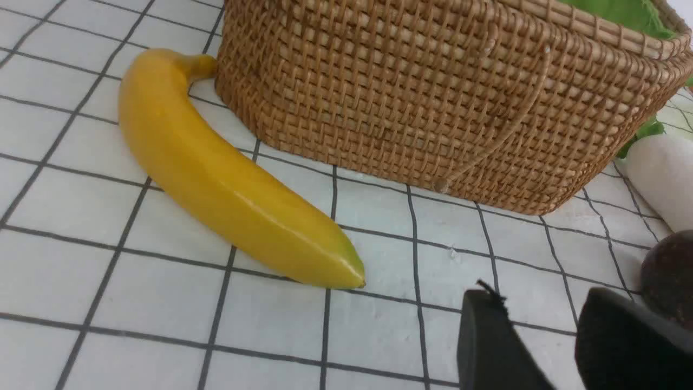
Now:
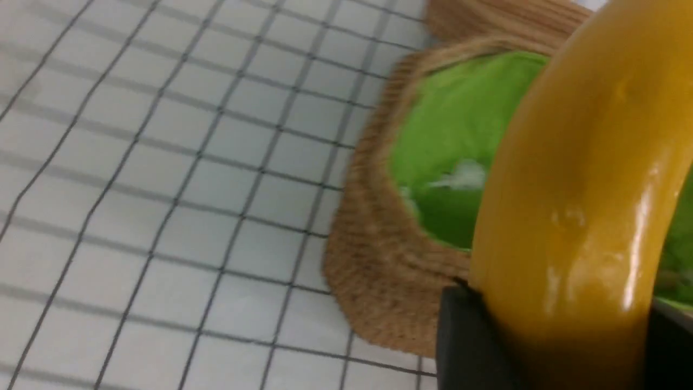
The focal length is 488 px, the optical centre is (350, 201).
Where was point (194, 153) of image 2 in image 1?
out of view
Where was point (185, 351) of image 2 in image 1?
[39, 150]
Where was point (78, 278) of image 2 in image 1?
out of view
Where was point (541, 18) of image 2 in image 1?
out of view
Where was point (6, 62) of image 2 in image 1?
out of view
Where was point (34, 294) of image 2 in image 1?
out of view
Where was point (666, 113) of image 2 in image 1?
out of view
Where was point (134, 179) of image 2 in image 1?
out of view
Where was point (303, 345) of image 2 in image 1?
hidden
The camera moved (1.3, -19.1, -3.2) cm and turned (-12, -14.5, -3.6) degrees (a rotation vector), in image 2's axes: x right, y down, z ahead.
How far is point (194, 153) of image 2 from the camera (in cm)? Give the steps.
Same point in image 1: out of view, so can't triangulate
Depth by eye ~ 37.7 cm
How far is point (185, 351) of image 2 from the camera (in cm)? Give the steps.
Same point in image 1: (39, 150)
Lens distortion: small
With the camera's turn undone = (39, 150) rotated by (12, 14.5, 3.6) degrees = (188, 40)
Parallax in y = 40 - 351 = -311 px
Pixels from centre = 40 - 201 = -161 px
Depth = (focal length * move down - pixels from centre * move ahead) / parallax = (488 * (-19.1) - (-161) * (-3.2)) / (-311) = (-9320.8 - 515.2) / (-311) = -9836 / (-311) = 31.6 cm
